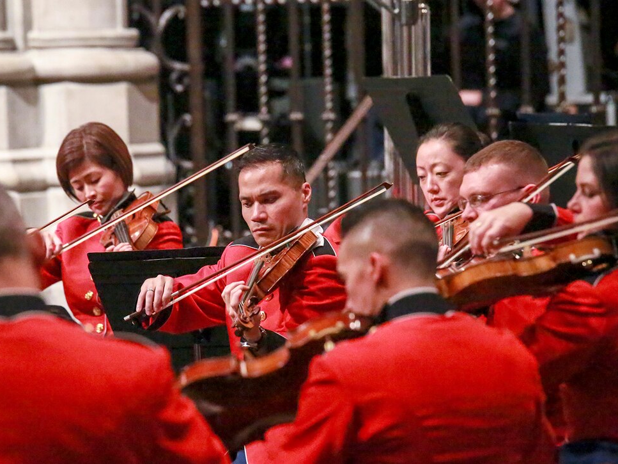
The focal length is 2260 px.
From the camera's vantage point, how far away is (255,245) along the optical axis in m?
6.60

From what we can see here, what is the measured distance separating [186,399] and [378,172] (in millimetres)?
7813

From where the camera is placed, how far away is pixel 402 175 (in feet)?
28.0

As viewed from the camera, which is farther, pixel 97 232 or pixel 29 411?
pixel 97 232

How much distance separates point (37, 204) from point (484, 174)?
4788 mm

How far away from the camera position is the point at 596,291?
458 cm

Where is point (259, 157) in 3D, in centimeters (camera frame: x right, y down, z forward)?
(-14, -21, 649)

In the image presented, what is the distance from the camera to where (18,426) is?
144 inches

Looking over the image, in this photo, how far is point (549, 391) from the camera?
15.9 feet

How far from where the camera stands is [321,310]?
6160 mm

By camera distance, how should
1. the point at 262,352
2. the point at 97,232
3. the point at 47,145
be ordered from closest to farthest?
the point at 262,352, the point at 97,232, the point at 47,145

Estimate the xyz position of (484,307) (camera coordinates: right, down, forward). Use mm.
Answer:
(427, 184, 5512)

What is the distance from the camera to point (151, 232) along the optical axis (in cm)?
753

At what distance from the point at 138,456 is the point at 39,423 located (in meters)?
0.26

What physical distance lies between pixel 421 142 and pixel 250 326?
1524mm

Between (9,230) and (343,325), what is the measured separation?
0.80 metres

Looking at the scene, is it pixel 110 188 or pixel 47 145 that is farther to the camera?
pixel 47 145

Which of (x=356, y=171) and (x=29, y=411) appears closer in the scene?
(x=29, y=411)

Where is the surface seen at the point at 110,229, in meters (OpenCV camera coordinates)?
(-0.67, -0.01, 7.56)

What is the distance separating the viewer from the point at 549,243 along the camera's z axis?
548 centimetres

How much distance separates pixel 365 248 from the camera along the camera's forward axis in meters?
4.17

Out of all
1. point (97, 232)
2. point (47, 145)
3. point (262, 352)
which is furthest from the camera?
point (47, 145)

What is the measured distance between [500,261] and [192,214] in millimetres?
7338
